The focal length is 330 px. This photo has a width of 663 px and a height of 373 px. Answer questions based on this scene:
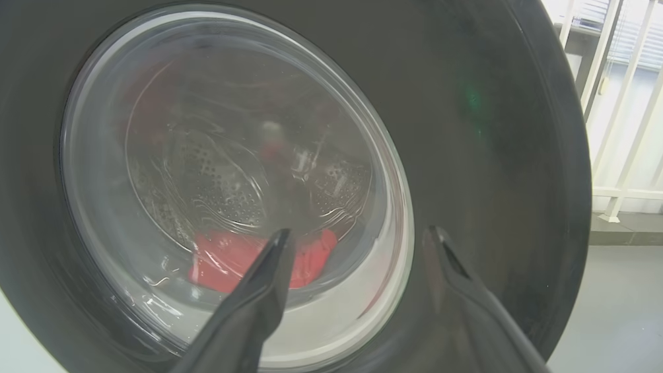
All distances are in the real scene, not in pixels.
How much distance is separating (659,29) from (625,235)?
2.754 feet

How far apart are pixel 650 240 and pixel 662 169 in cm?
38.7

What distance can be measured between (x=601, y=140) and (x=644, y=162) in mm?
262

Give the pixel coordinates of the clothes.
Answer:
(247, 259)

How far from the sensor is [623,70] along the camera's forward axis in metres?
1.170

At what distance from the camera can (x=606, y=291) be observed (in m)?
0.926

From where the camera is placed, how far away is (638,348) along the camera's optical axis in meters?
0.712

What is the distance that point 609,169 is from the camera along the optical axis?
1.356 meters

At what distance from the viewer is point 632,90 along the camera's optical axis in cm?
120.5

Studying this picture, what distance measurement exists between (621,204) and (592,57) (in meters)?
0.730

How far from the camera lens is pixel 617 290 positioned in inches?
36.80

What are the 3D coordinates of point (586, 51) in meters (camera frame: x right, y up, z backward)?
(1.000, 0.533, -1.150)

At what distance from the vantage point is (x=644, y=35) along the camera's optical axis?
3.628 ft

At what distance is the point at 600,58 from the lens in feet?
3.764

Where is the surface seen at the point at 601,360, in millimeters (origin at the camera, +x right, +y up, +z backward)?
(622, -405, -672)
